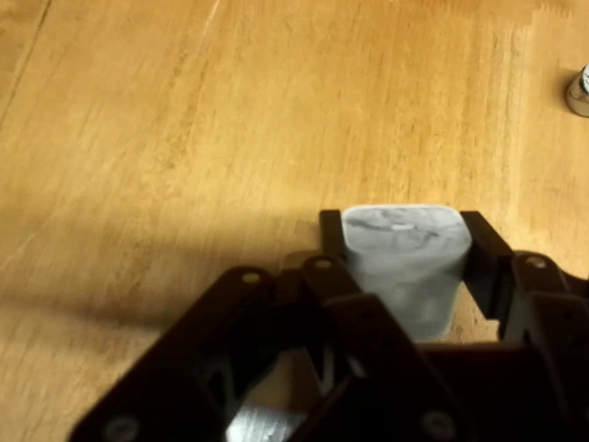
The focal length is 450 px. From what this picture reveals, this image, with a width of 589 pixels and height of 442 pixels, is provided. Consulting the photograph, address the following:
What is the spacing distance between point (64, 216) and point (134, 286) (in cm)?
4.1

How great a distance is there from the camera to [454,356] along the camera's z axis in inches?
3.54

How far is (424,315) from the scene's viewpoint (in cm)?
15.4

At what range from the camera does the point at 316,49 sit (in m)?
0.212

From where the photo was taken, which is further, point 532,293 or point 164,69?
point 164,69

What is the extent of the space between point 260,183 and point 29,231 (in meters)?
0.092

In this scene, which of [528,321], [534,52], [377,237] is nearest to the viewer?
[528,321]

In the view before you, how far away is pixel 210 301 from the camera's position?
10.8 cm

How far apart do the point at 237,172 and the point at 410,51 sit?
4.12 inches

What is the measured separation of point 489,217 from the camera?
0.201m

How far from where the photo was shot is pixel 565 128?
0.708 feet

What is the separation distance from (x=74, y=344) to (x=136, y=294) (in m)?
0.028

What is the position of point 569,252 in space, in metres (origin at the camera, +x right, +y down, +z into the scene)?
(0.127, 0.015, 0.200)

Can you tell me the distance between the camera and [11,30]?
7.98 inches

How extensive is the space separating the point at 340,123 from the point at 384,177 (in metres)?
0.032

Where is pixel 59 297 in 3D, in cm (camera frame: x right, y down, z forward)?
(-8.9, 2.9, 17.8)

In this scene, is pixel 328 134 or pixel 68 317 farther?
pixel 328 134

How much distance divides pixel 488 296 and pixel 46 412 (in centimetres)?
16.0

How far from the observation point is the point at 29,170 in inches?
7.50

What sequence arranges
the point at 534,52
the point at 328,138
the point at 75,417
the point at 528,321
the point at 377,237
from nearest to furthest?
the point at 528,321 → the point at 377,237 → the point at 75,417 → the point at 328,138 → the point at 534,52

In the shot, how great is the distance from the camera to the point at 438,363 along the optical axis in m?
0.087

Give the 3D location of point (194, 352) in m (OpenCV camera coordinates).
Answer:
(-0.020, 0.026, 0.091)

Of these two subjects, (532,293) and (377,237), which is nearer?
(532,293)
